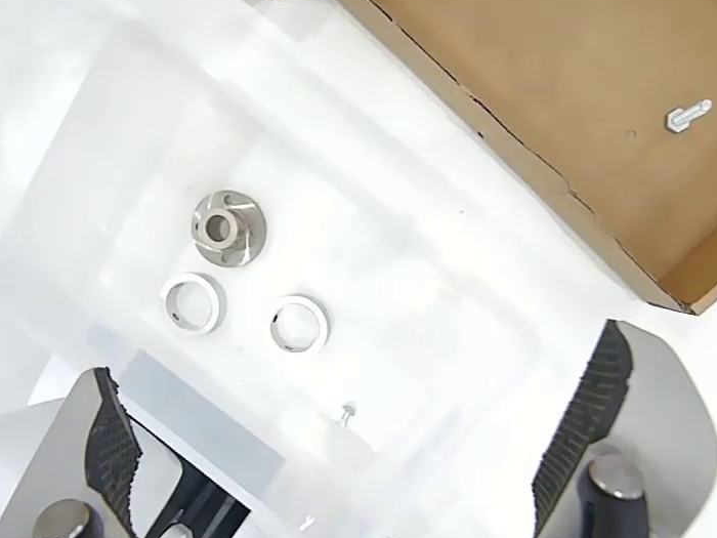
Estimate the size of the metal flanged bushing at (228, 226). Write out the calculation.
Physical size ≈ 5.5 cm
Endpoints: (228, 191), (228, 266)
Size in pixels = 266 - 191 = 75 px
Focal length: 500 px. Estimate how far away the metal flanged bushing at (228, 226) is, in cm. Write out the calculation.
Distance = focal length × physical size / size in pixels = 500 × 5.5 / 75 = 36.7 cm
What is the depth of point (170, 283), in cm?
37.6
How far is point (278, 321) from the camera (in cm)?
38.1
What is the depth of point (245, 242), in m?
0.357
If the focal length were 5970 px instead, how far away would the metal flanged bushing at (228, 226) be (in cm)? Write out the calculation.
Distance = focal length × physical size / size in pixels = 5970 × 5.5 / 75 = 437.8 cm
